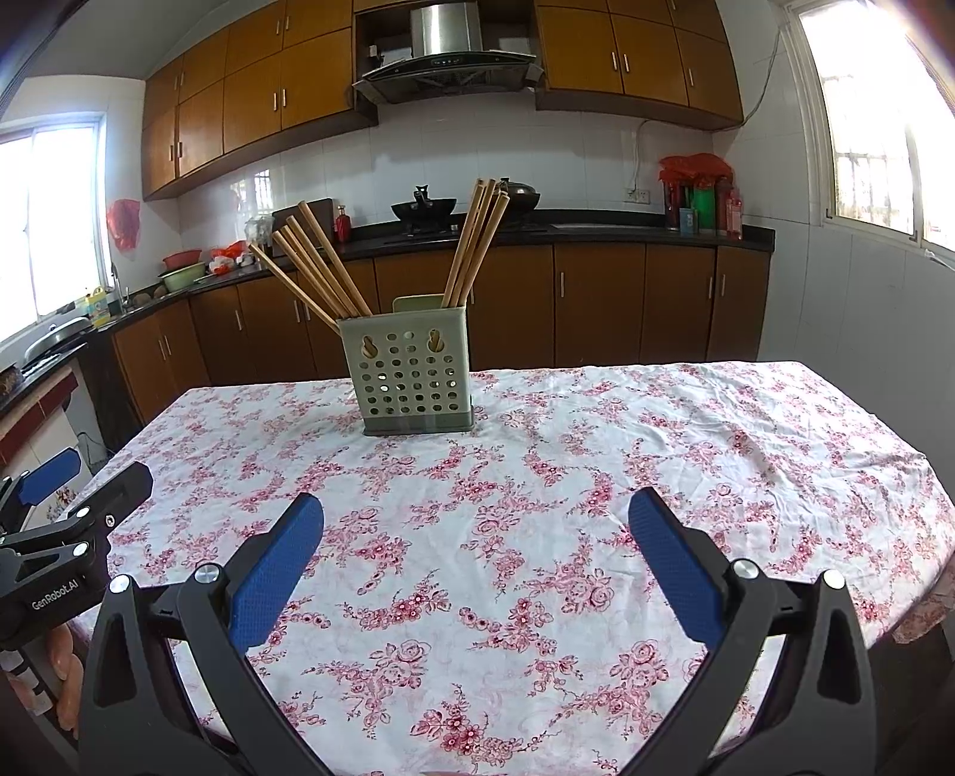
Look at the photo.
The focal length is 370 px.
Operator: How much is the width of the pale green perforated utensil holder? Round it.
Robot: Maybe 13 cm.
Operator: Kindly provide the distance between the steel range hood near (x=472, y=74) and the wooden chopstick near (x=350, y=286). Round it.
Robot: I get 168 cm.
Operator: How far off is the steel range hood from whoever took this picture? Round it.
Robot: I'd say 127 cm.
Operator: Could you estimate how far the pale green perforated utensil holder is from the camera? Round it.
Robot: 37 cm from the camera.
